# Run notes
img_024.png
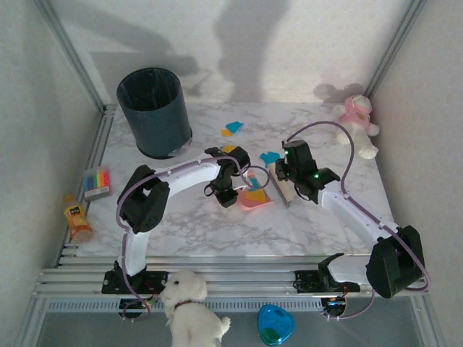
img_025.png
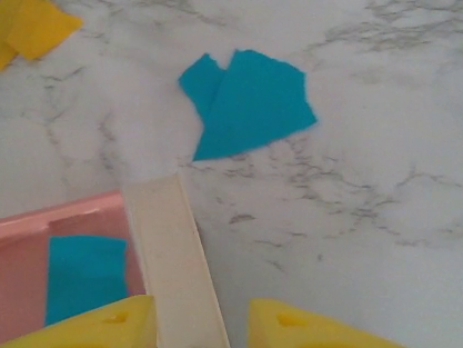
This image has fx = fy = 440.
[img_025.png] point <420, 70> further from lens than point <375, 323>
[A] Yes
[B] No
A
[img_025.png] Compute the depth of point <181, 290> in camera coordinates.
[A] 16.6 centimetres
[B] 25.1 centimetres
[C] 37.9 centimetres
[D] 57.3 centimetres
A
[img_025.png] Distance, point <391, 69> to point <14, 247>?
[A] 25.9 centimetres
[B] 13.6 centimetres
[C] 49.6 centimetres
A
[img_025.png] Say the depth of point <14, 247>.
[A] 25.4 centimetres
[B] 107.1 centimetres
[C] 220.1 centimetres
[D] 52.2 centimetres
A
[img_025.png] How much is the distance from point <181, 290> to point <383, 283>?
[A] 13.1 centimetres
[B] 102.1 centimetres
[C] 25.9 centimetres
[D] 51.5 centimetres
A
